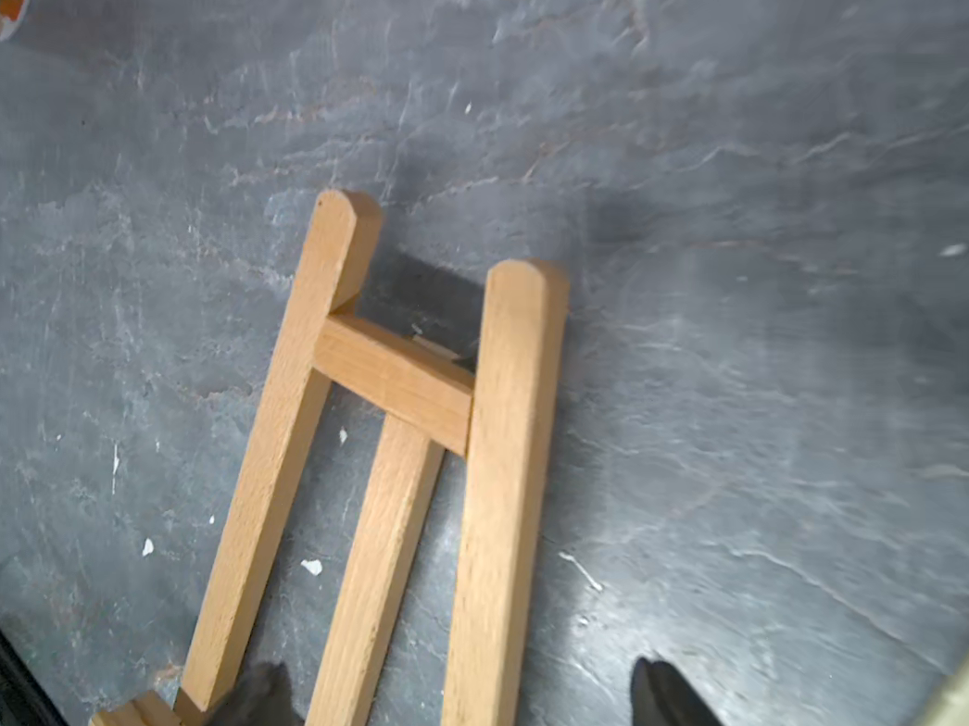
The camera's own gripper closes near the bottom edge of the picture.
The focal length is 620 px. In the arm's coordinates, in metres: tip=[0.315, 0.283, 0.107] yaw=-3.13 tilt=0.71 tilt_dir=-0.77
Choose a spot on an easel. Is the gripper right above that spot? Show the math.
Easel: pixel (484, 417)
Spot straight below the gripper: (646, 534)
Offset right in the picture ≈ -0.036 m
Offset up in the picture ≈ 0.032 m
Picture right, in the arm's axes = (cos(yaw), sin(yaw)) = (cos(-3.13), sin(-3.13)) = (-1.000, -0.012)
Picture up, in the arm's axes = (-sin(yaw), cos(yaw)) = (0.012, -1.000)
Move = offset right · picture right + offset up · picture up = -0.036 · (-1.000, -0.012) + 0.032 · (0.012, -1.000) = (0.036, -0.032) m
Target = tip + move = (0.315, 0.283) + (0.036, -0.032) = (0.351, 0.251) m
Length of the move = √(0.036² + (-0.032)²) = 0.048 m
Lined up (within 0.02 m)? 0.048 ≥ 0.02, so no
